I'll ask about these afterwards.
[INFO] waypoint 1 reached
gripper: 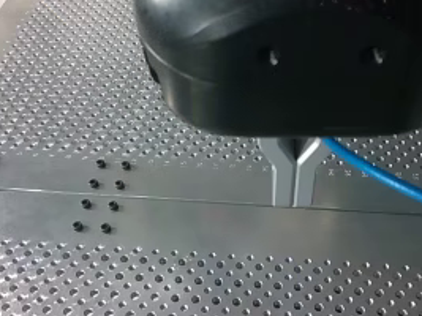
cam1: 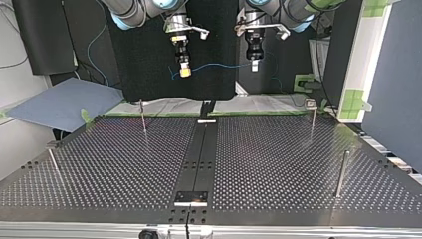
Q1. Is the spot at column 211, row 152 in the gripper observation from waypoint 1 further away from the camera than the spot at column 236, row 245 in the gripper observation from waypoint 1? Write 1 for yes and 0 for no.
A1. 1

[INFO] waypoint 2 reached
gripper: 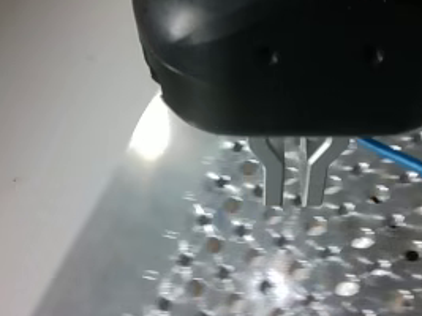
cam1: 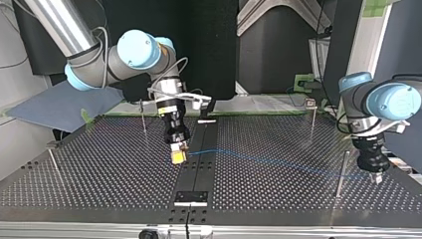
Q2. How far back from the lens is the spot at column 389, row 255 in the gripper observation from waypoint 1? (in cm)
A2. 48.5 cm

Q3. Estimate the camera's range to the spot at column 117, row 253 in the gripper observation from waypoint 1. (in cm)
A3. 50.7 cm

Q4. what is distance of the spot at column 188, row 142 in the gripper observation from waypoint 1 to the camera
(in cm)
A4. 61.0 cm

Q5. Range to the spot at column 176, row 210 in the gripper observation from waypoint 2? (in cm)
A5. 22.7 cm

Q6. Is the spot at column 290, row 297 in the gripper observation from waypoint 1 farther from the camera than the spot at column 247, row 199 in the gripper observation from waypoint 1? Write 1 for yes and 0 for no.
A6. 0

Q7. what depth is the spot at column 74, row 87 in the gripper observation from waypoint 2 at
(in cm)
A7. 30.0 cm

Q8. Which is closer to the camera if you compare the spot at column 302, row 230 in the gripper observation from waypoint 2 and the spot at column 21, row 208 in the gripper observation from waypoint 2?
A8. The spot at column 302, row 230 in the gripper observation from waypoint 2

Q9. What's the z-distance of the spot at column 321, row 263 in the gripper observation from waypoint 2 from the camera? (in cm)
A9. 18.8 cm

